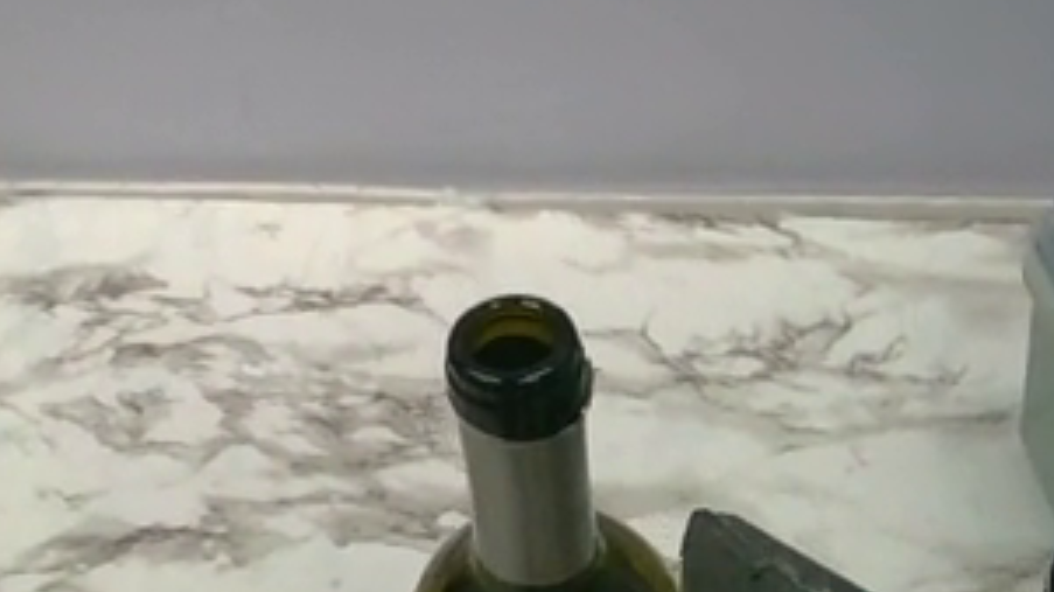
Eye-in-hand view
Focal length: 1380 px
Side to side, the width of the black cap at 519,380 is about 29 millimetres.
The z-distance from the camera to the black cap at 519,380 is 272 millimetres.
